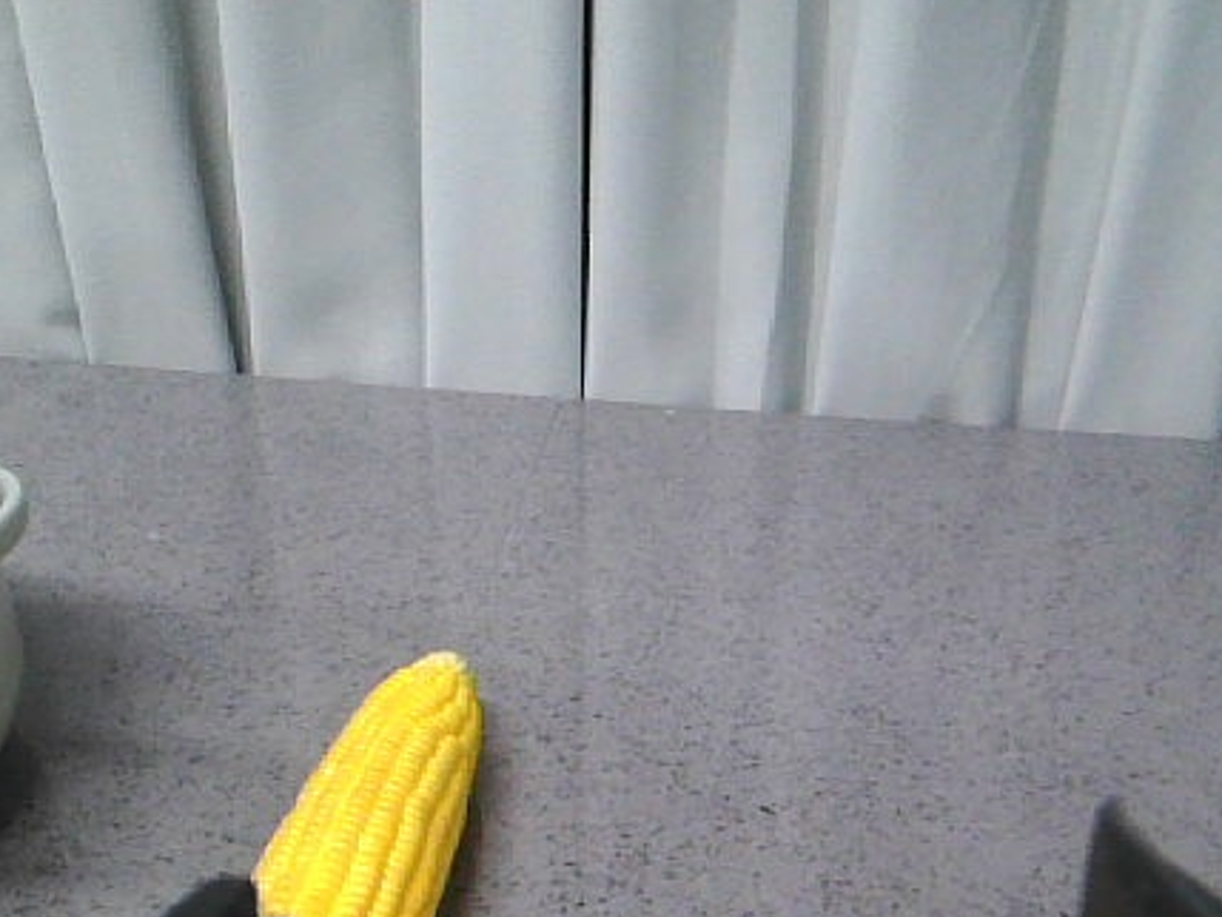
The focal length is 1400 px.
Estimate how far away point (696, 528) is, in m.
0.659
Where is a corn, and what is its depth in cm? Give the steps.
Pixel: (354, 870)
Edges: (277, 833), (439, 887)
Size in pixels = sqrt((439 - 277)**2 + (887 - 833)**2) = 171 px
Actual size ~ 4.7 cm
Distance from the camera = focal length * actual size / size in pixels = 1400 * 4.7 / 171 = 38.5 cm
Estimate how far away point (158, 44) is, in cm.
72.0
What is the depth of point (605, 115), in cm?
71.4
